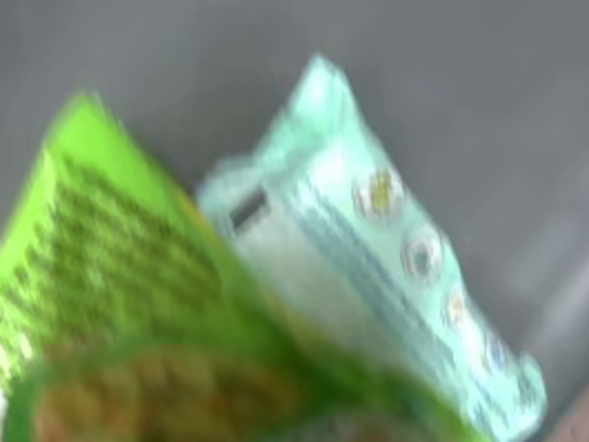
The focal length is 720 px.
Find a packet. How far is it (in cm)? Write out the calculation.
Position in the image: (323, 221)
Endpoints: (311, 320), (440, 234)
Apparent span = √((440 − 311)² + (320 − 234)²) = 155 px
Physical span ≈ 3.7 cm
Depth = focal length × physical span ÷ apparent span = 720 × 3.7 ÷ 155 = 17.2 cm
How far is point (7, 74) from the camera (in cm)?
18.4
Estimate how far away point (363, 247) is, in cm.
17.1
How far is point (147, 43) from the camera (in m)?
0.185
